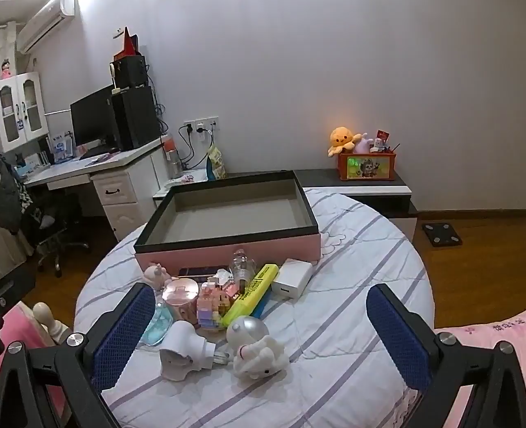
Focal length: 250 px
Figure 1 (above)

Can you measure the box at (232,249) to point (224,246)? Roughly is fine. 0.01 m
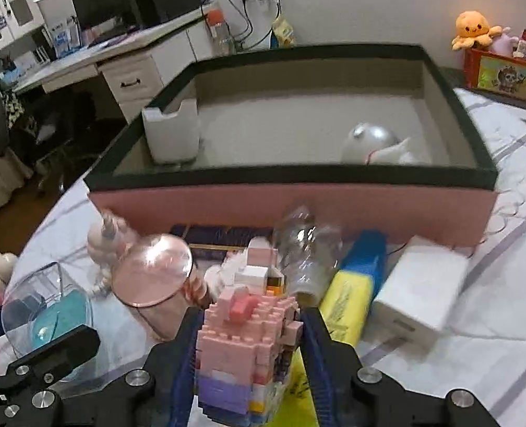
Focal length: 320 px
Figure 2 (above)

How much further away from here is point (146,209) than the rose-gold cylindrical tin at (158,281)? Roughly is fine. 0.08 m
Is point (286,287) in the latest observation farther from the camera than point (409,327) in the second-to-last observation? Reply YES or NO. YES
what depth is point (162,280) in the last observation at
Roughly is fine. 0.14 m
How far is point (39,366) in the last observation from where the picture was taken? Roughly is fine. 0.11 m
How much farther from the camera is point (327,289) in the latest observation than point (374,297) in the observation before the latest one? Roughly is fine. 0.05 m
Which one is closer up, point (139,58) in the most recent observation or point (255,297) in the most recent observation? point (255,297) in the most recent observation
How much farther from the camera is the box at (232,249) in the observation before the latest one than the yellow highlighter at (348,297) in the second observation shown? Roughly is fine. 0.21 m
